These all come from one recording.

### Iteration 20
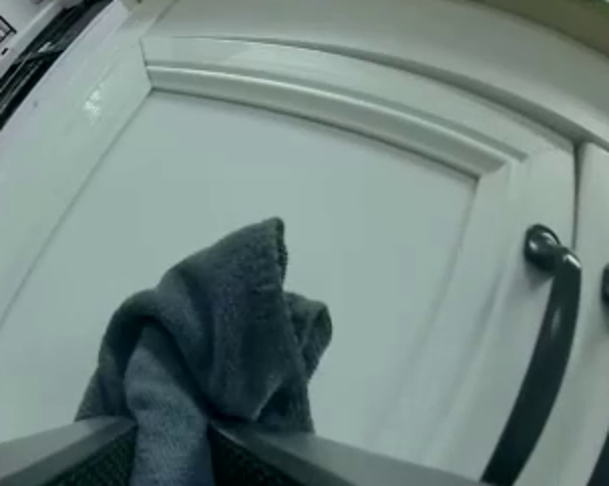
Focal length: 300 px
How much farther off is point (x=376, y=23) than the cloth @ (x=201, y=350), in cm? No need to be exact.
8
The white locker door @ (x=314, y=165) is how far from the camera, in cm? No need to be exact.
14

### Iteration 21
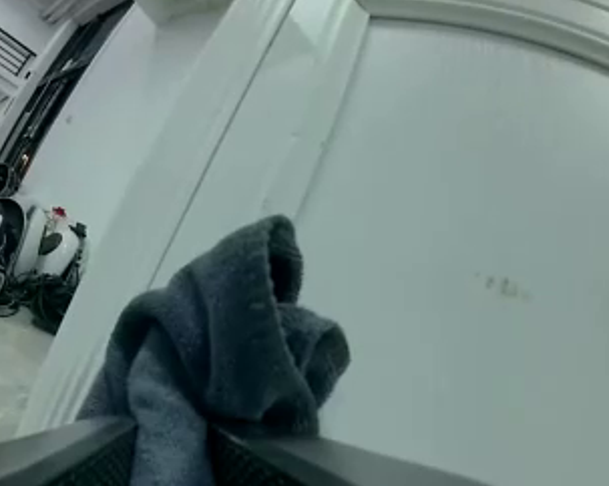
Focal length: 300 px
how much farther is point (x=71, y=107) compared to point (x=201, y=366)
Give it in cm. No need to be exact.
234
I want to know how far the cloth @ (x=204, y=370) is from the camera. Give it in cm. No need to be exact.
9
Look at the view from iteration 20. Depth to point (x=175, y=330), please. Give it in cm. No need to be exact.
9
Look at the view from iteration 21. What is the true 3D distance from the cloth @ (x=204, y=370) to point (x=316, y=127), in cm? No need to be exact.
11
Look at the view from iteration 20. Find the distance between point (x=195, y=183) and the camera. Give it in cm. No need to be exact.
14
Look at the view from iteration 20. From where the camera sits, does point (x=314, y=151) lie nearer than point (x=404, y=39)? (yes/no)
yes
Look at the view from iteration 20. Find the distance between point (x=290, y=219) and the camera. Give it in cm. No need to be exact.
13
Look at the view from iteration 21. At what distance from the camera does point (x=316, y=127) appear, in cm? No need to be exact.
13
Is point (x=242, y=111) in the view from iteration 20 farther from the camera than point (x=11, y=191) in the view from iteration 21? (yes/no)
no
